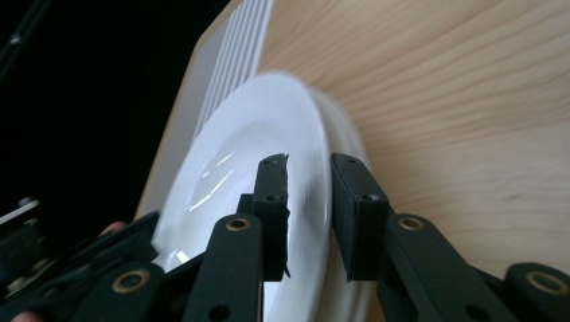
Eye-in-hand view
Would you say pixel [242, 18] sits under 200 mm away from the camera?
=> no
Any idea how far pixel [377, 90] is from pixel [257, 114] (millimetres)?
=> 77 mm
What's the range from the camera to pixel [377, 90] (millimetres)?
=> 182 mm
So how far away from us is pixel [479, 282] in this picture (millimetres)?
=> 51 mm
